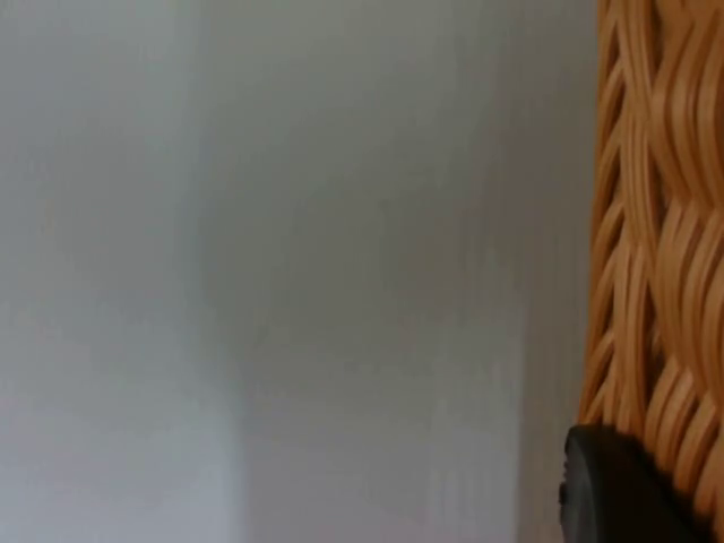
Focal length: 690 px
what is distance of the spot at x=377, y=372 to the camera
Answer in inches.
6.6 inches
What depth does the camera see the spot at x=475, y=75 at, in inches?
6.6 inches
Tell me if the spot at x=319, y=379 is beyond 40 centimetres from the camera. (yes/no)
no
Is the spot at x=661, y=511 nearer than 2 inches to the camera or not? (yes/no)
no
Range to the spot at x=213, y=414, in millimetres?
153 millimetres
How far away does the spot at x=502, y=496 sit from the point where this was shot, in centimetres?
18.6 centimetres
